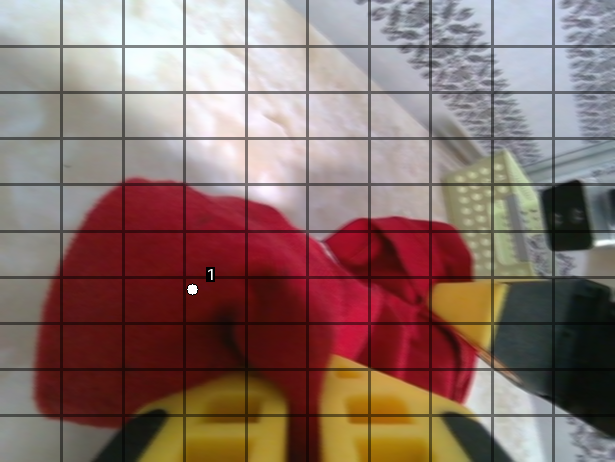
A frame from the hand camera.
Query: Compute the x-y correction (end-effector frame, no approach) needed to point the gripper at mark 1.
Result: 2.1 cm left; 3.1 cm up
